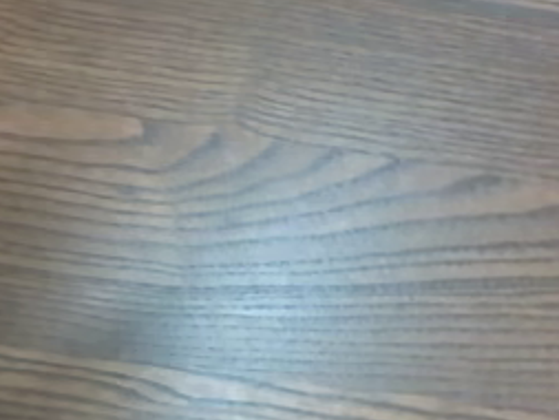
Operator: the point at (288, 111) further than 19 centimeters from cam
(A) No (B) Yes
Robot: B
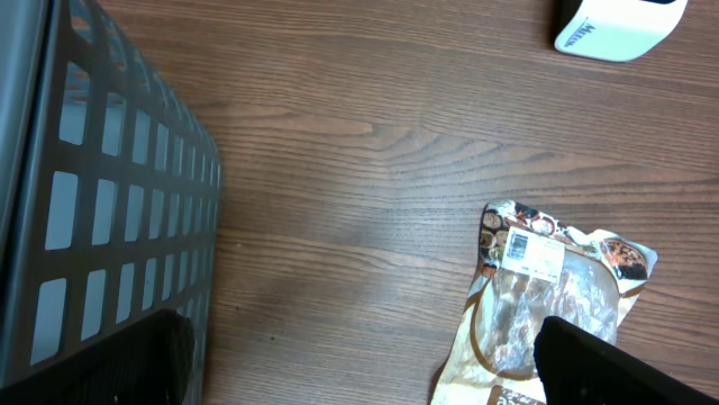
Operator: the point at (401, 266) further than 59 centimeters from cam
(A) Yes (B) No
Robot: B
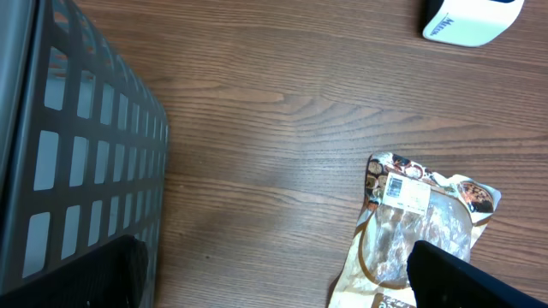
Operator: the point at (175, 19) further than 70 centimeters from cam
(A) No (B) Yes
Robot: A
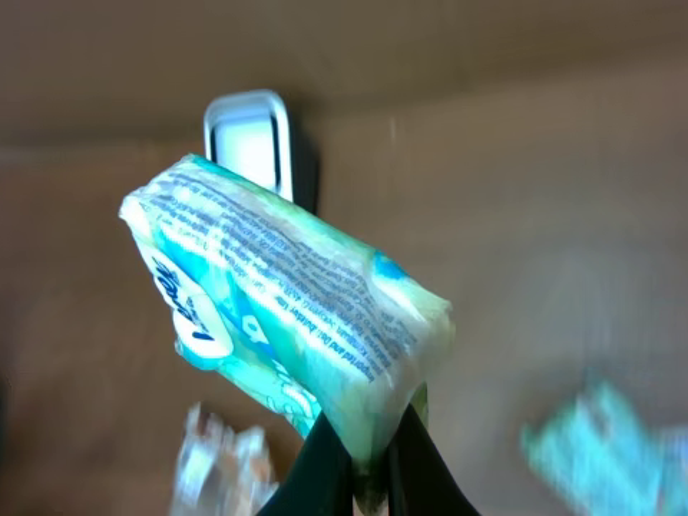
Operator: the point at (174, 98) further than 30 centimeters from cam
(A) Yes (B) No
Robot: A
